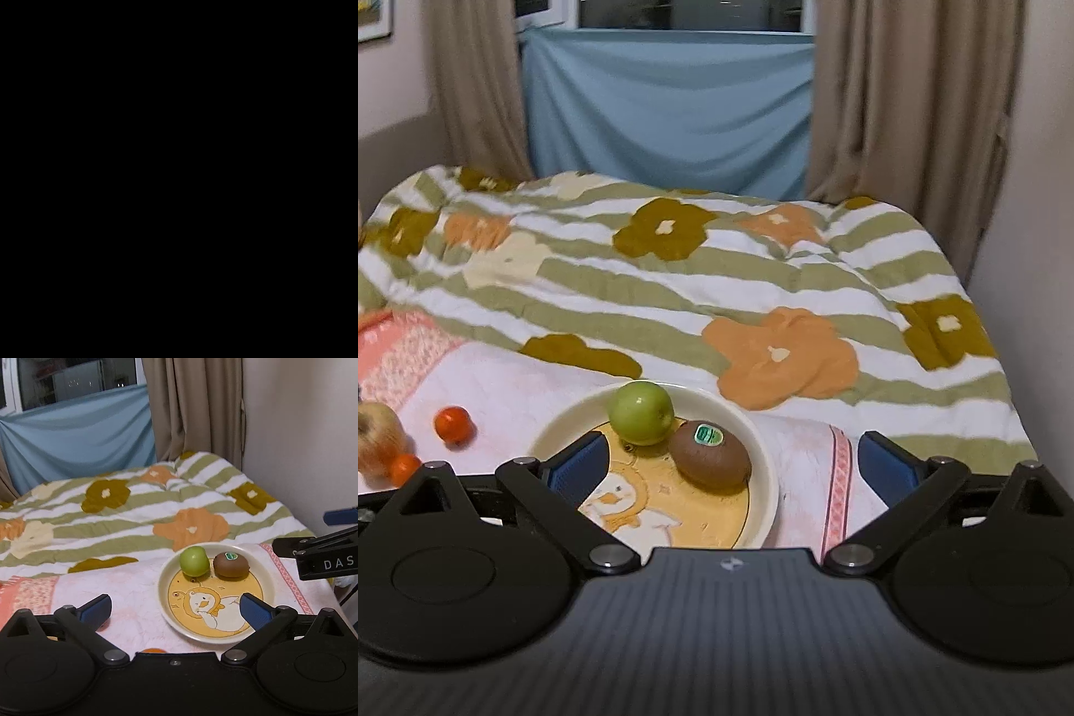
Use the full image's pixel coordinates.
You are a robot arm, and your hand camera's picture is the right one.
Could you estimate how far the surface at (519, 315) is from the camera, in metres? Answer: It's about 0.809m away.
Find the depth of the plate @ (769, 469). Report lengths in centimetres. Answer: The depth is 29.8cm.
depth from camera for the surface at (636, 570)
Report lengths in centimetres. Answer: It's about 5.8cm away.
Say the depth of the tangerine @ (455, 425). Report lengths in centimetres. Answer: The tangerine @ (455, 425) sits about 32.2cm away.
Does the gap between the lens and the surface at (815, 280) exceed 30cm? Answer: Yep
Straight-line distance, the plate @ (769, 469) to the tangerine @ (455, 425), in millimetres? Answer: The distance is about 283mm.
